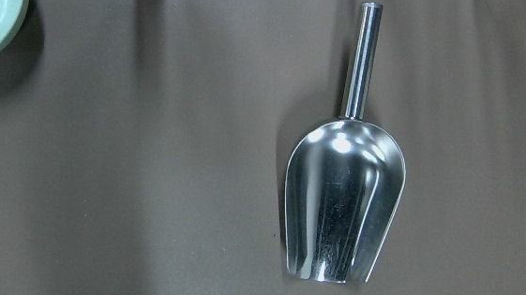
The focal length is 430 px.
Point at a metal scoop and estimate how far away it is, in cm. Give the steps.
Location: (345, 171)
Edge pixels: (311, 131), (403, 162)
Span in the image = √((403 − 311)² + (162 − 131)²) = 97 px
Physical span ≈ 7.8 cm
Distance from the camera = focal length × physical span / span in the image = 430 × 7.8 / 97 = 34.6 cm
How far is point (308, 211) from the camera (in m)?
0.359
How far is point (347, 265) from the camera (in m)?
0.362
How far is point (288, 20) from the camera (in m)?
0.392
